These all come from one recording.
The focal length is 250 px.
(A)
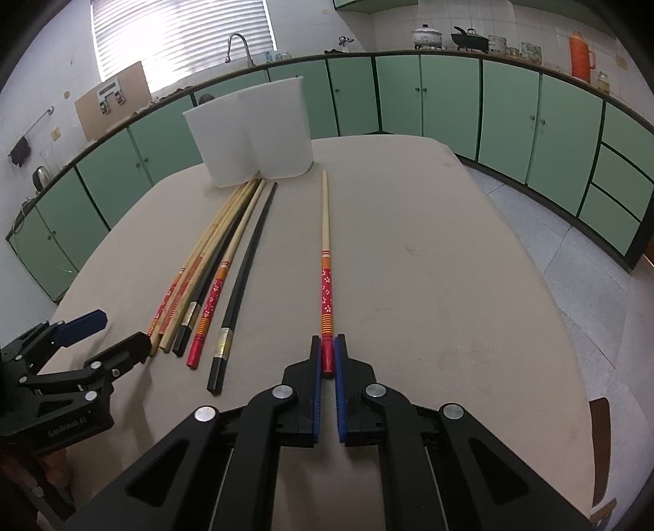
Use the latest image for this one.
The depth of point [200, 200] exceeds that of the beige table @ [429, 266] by 14.3 cm.
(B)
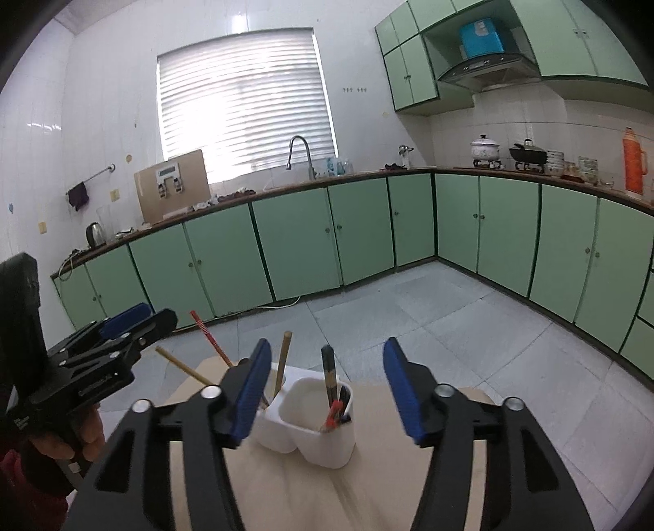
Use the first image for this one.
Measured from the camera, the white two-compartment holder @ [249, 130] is 24.7 cm away.
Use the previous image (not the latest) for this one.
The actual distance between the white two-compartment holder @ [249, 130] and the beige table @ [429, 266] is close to 24.5 cm.
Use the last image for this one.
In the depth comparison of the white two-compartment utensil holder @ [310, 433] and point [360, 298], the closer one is the white two-compartment utensil holder @ [310, 433].
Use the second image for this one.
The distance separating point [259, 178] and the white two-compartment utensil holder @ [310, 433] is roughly 200.2 cm.
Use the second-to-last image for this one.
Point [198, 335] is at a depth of 14.1 cm.
